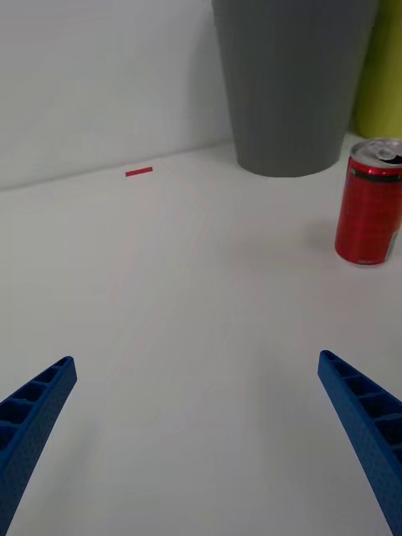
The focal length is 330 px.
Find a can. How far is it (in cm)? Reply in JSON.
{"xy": [368, 206], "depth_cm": 26.6}
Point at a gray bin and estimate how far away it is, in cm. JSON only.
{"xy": [290, 84], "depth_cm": 37.4}
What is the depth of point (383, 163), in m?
0.25
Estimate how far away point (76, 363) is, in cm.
25.9
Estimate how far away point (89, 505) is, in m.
0.18
